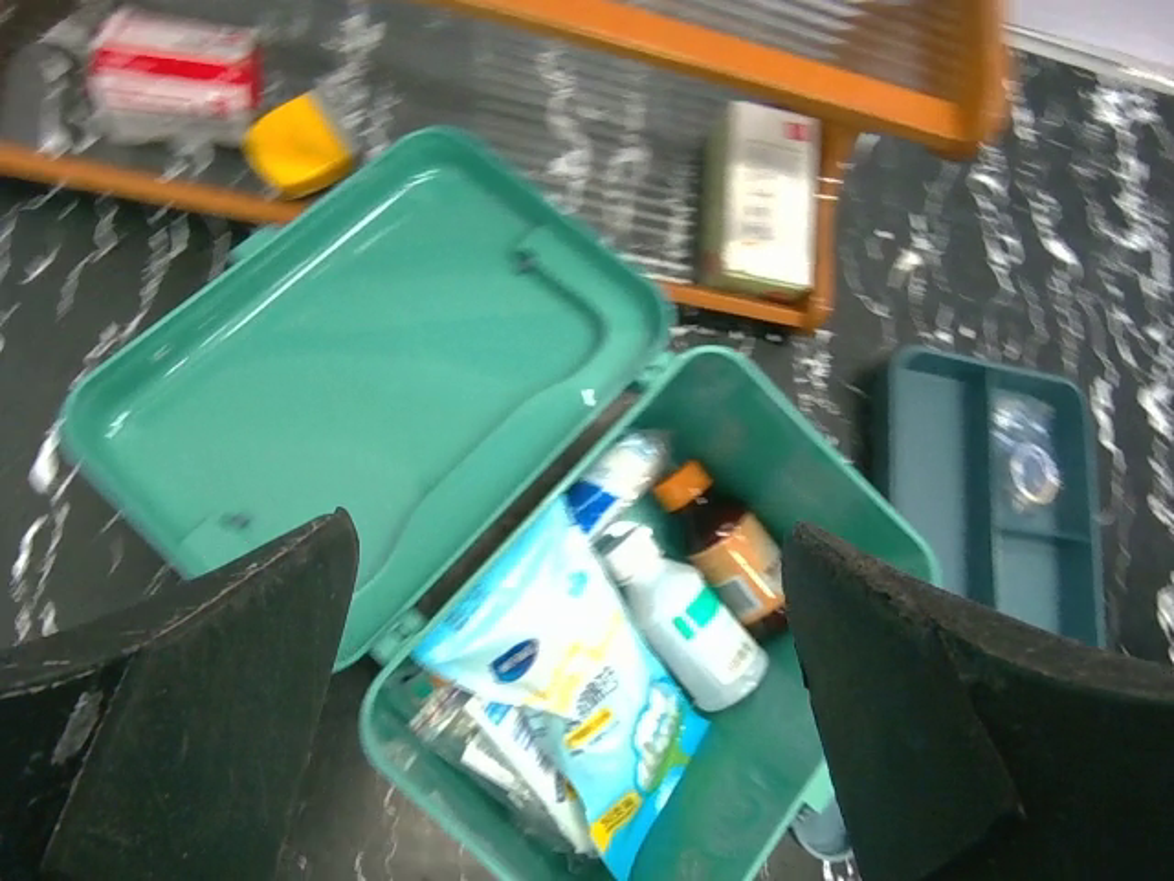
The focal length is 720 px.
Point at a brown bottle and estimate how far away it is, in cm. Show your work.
Location: (730, 549)
Edges: (703, 572), (760, 525)
Size in pixels = √((760 − 703)² + (572 − 525)²) = 74 px
Physical size ≈ 3.9 cm
Distance from the camera = focal length × physical size / size in pixels = 720 × 3.9 / 74 = 37.9 cm
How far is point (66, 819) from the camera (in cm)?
6.7
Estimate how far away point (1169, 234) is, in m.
0.577
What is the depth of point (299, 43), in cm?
41.9
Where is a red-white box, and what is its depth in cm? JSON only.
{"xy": [169, 78], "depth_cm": 35.8}
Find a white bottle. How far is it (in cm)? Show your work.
Location: (686, 624)
Edges: (617, 544), (744, 694)
Size in pixels = √((744 − 617)² + (694 − 544)²) = 197 px
Physical size ≈ 9.8 cm
Distance from the camera = focal length × physical size / size in pixels = 720 × 9.8 / 197 = 35.8 cm
